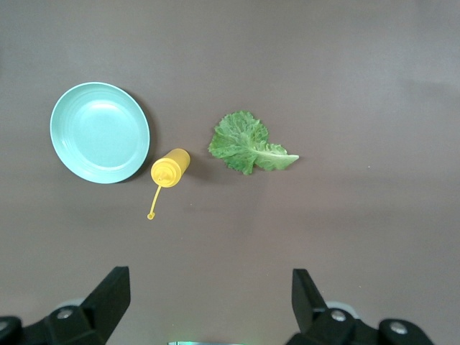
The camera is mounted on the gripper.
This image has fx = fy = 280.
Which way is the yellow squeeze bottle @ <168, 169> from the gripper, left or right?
left

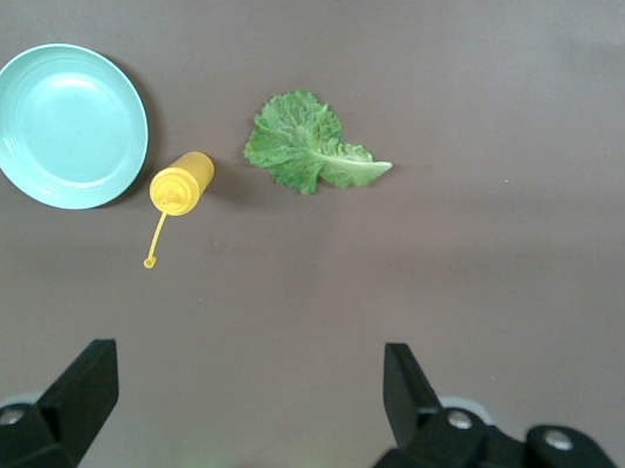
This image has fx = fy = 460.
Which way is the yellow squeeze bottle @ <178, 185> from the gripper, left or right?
left

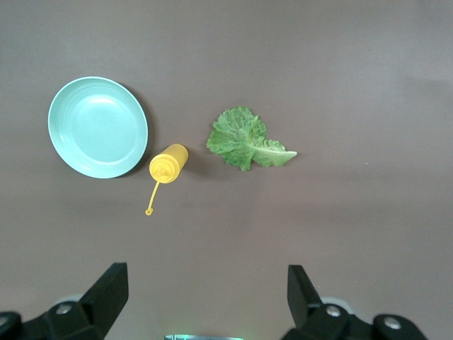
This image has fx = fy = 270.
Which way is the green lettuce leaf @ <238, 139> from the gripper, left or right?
right

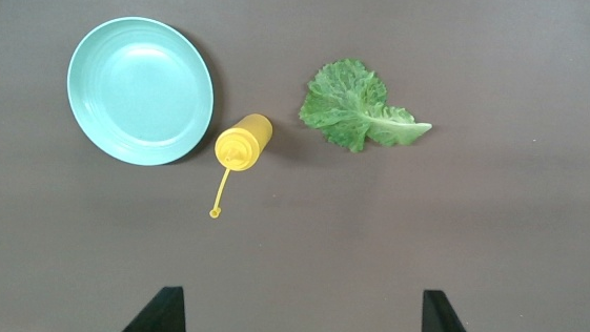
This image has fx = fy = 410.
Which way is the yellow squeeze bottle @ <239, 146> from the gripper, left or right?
left

